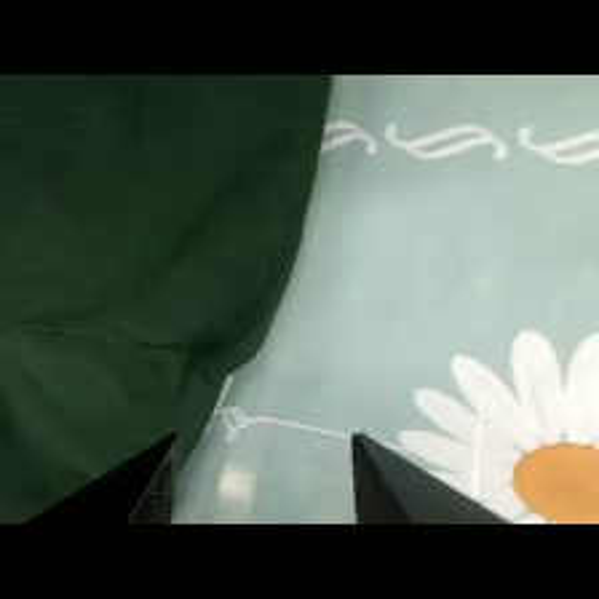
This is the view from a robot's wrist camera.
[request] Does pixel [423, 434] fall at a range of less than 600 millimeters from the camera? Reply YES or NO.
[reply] YES
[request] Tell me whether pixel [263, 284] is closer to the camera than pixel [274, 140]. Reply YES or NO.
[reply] NO
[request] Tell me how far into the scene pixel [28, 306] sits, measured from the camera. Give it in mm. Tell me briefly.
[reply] About 282 millimeters.
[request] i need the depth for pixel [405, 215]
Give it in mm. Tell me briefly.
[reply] 190 millimeters, roughly.
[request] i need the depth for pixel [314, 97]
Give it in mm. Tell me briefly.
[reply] Close to 179 millimeters.
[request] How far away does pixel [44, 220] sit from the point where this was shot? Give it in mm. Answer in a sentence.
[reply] Pixel [44, 220] sits about 251 millimeters away.
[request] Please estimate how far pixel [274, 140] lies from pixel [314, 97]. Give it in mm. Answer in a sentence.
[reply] The distance is about 19 millimeters.
